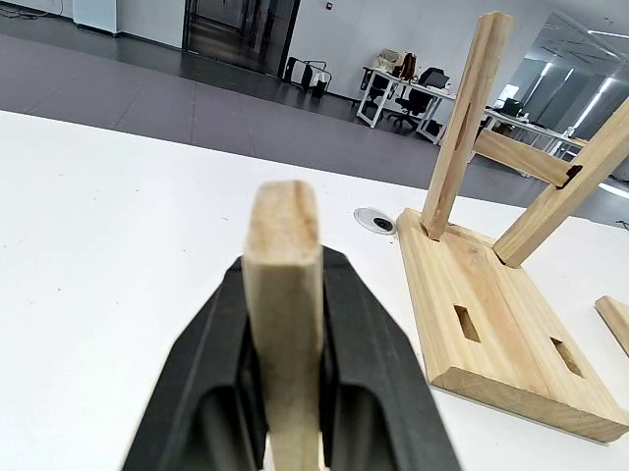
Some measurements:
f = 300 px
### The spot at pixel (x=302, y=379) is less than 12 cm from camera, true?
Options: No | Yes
Yes

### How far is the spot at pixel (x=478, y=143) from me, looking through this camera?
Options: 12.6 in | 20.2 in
12.6 in

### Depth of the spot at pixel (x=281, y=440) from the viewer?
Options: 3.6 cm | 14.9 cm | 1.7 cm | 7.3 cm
7.3 cm

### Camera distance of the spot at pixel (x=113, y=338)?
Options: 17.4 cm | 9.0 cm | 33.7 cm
17.4 cm

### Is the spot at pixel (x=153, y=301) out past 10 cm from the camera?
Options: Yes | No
Yes

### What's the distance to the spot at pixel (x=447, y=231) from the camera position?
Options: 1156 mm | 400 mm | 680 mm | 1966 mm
400 mm

